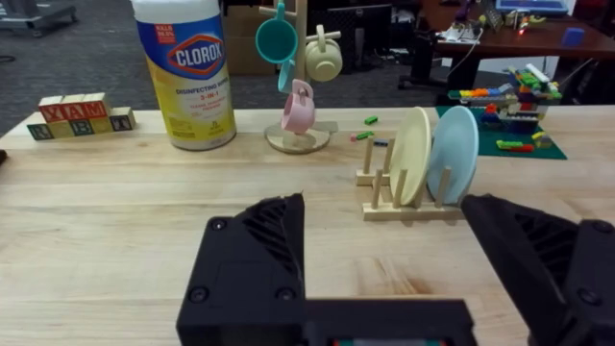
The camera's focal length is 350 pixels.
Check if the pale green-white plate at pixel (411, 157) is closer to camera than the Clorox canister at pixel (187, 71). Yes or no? yes
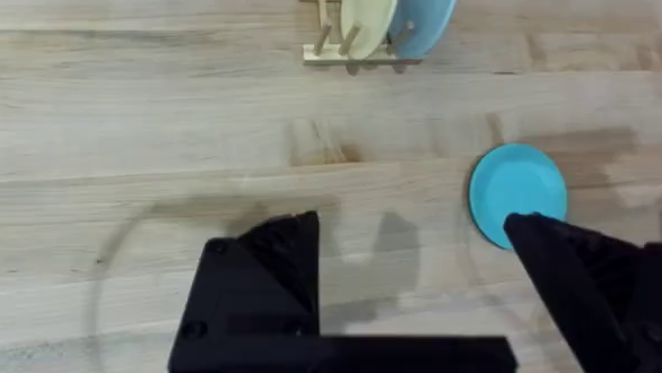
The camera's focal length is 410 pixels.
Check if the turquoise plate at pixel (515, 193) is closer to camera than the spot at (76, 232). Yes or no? no
